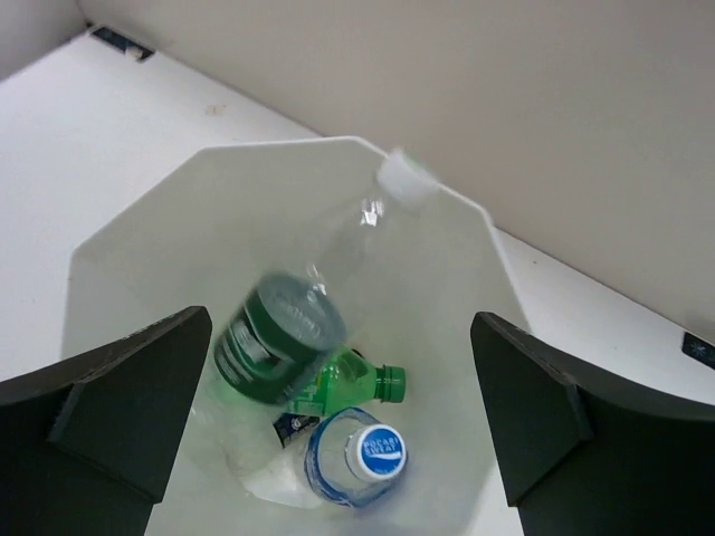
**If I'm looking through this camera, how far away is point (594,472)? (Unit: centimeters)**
7.4 cm

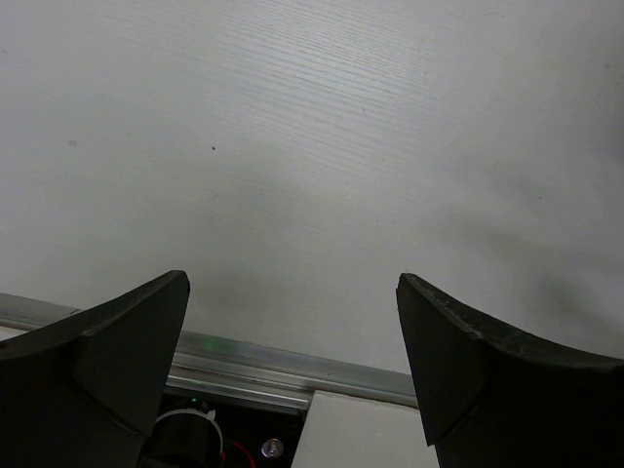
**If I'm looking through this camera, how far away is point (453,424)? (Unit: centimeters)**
9.3 cm

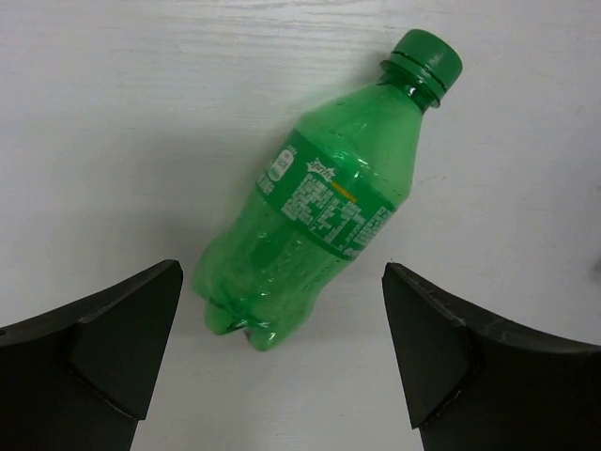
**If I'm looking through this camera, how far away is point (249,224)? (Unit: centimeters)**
16.2 cm

